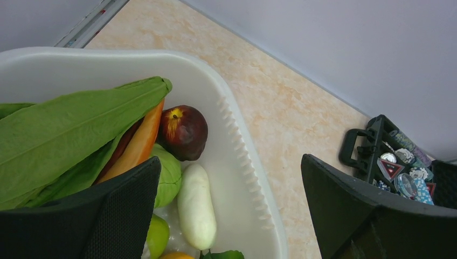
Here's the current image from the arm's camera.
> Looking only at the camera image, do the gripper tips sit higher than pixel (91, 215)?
yep
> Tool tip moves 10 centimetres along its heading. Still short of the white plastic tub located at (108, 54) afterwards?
yep
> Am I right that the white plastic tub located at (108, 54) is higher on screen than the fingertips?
yep
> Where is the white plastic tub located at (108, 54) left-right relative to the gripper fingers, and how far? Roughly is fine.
left 6 inches
